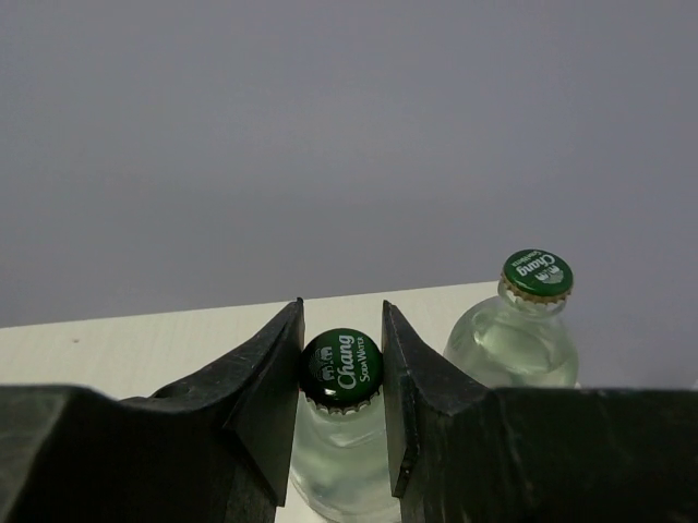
Which lies at the greater depth: the spot at [117, 218] or the spot at [609, 300]? Format: JSON
Answer: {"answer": "spot at [609, 300]"}
Checking: how far is the spot at [514, 81] from my camera right now (mm)? Format: JSON
Answer: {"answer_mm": 362}
The spot at [625, 294]: more than 200 millimetres from the lens or not? Format: JSON
Answer: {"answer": true}
